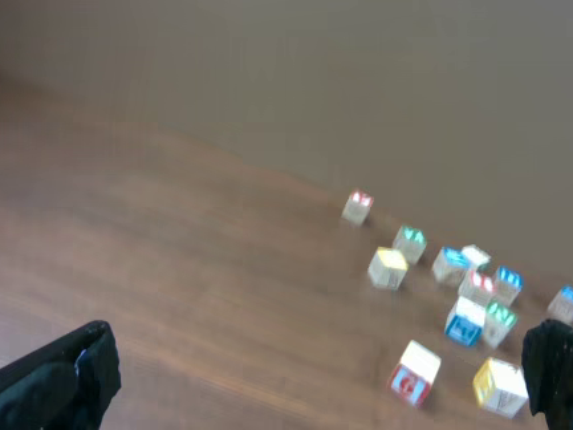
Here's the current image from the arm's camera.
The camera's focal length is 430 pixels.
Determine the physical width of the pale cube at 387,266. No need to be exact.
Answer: 4 cm
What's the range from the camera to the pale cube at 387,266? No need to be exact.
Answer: 46 cm
